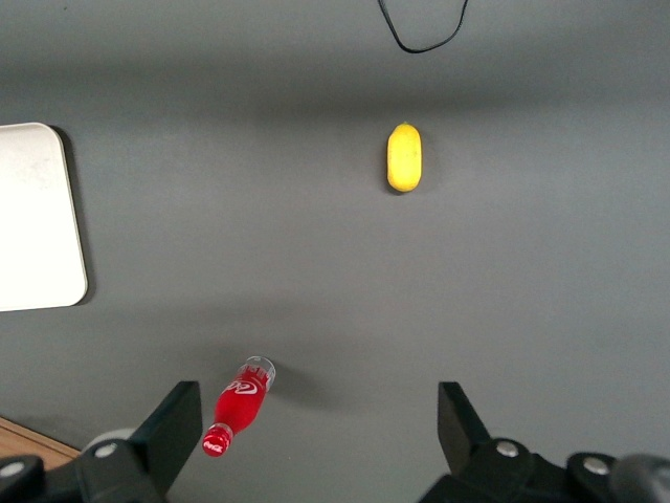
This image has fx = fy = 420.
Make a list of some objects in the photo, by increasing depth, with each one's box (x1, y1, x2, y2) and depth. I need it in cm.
1. red soda bottle: [202, 356, 275, 457], 48.2 cm
2. yellow oblong object: [387, 123, 422, 192], 50.7 cm

